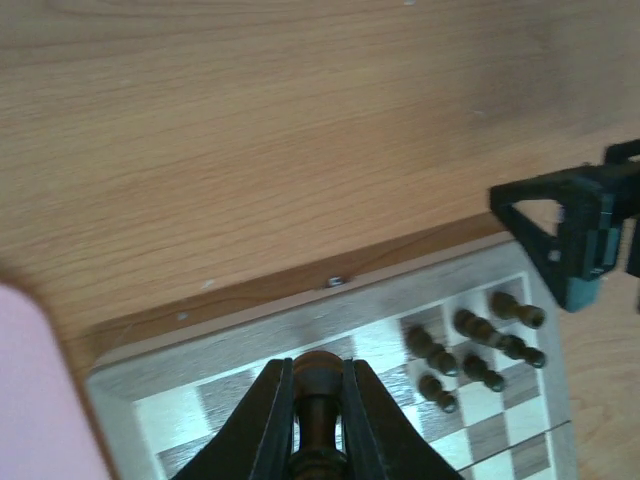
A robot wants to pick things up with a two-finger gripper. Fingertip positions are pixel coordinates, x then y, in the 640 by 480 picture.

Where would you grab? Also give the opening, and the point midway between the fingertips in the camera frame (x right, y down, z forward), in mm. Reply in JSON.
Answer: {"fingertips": [[455, 352], [482, 297]], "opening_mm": 37, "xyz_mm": [94, 51, 239]}

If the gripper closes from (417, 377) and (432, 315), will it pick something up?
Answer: Yes

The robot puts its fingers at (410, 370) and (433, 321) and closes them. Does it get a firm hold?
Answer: Yes

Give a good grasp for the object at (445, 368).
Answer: [[408, 369], [435, 322]]

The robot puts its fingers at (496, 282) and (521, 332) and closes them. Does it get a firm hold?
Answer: Yes

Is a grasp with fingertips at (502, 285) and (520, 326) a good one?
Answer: Yes

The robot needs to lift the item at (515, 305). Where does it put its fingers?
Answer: [[497, 335], [518, 281]]

